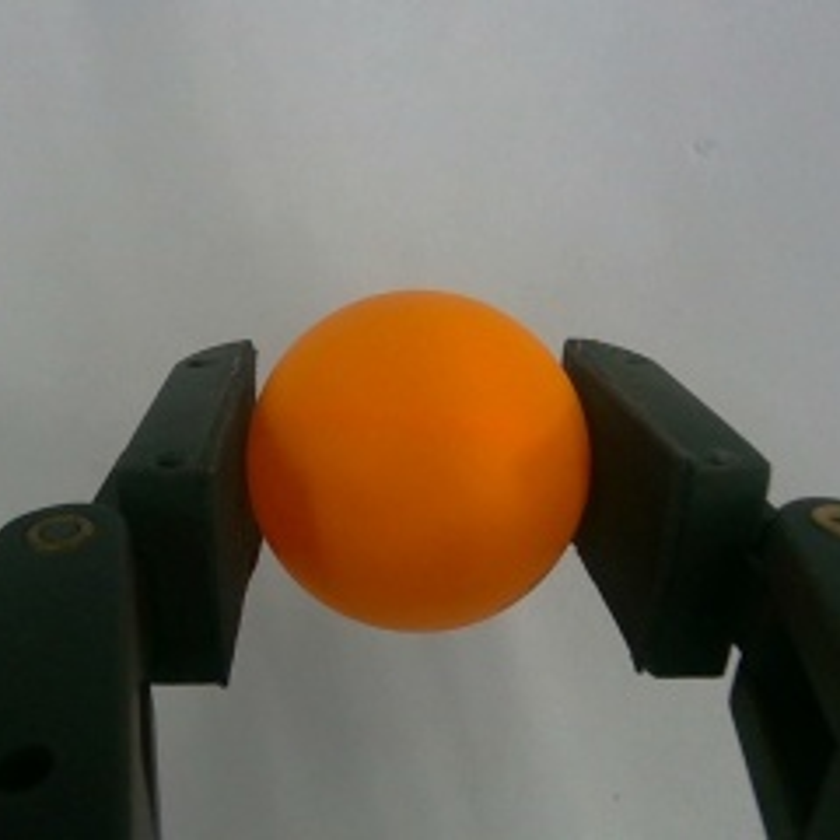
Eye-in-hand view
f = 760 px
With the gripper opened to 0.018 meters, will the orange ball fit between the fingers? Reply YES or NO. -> NO
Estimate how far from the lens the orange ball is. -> 0.089 meters
